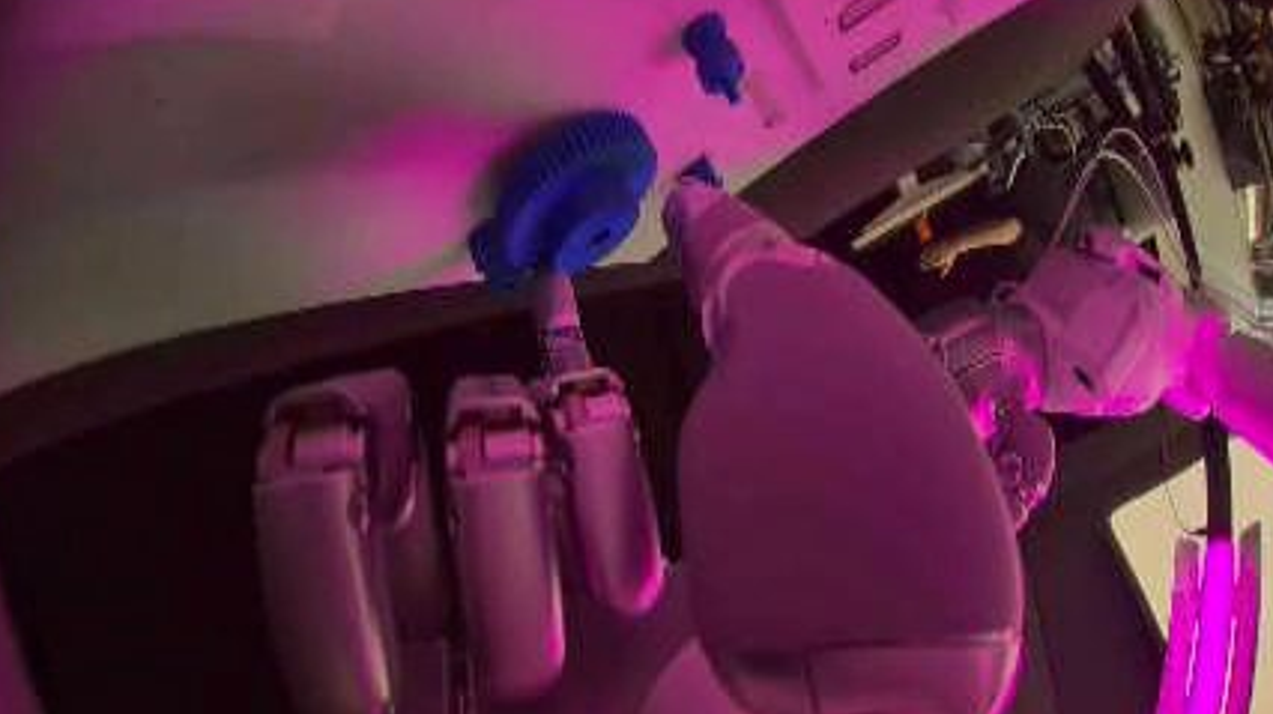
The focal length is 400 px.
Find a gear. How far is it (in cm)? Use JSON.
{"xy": [578, 192], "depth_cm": 12.8}
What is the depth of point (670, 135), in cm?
15.3
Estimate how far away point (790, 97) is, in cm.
16.4
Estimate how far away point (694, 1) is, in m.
0.092
